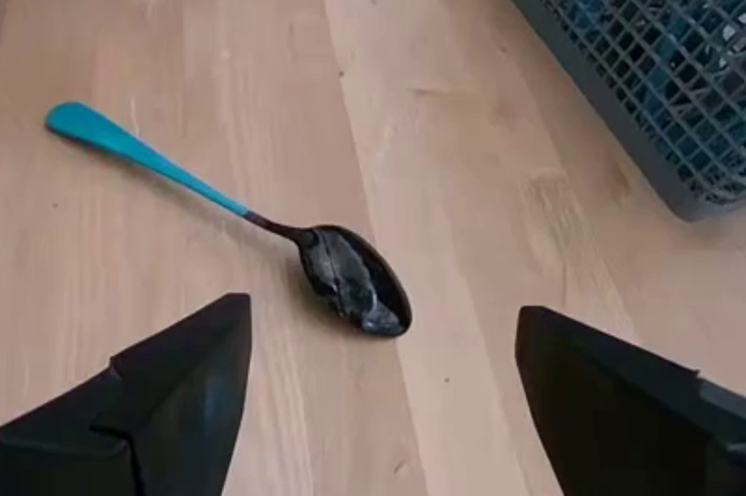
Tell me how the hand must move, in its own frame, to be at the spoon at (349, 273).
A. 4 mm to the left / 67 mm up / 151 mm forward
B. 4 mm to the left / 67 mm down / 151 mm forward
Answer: B
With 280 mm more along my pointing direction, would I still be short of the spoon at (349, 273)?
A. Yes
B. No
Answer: B
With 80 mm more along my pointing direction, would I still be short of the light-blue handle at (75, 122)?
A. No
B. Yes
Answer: B
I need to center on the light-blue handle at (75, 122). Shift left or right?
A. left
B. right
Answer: A
